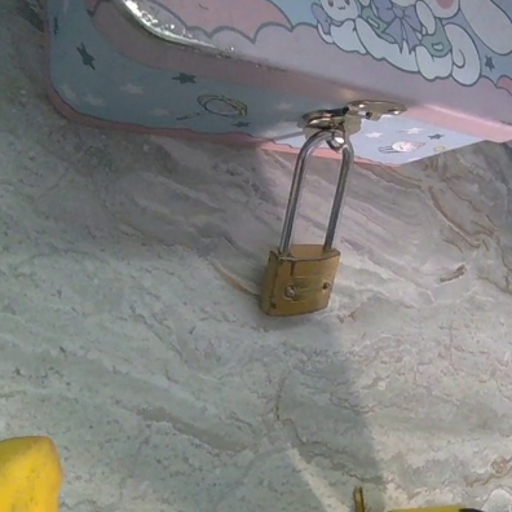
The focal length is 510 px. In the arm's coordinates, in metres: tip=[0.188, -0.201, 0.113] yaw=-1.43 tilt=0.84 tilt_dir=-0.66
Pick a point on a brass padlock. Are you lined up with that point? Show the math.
Brass padlock: pixel (301, 270)
Going straight down, the gripper lands at: (126, 398)
Offset right in the image ~ 0.058 m
Offset up in the image ~ 0.045 m
Image right, in the arm's axes = (cos(yaw), sin(yaw)) = (cos(-1.43), sin(-1.43)) = (0.140, -0.990)
Image up, in the arm's axes = (-sin(yaw), cos(yaw)) = (0.990, 0.140)
Move = offset right * image right + offset up * image up = 0.058 * (0.140, -0.990) + 0.045 * (0.990, 0.140) = (0.053, -0.051) m
New position = tip + move = (0.188, -0.201) + (0.053, -0.051) = (0.241, -0.252) m
Length of the move = sqrt(0.053**2 + (-0.051)**2) = 0.074 m
Lined up (within 0.02 m)? 0.074 >= 0.02, so no
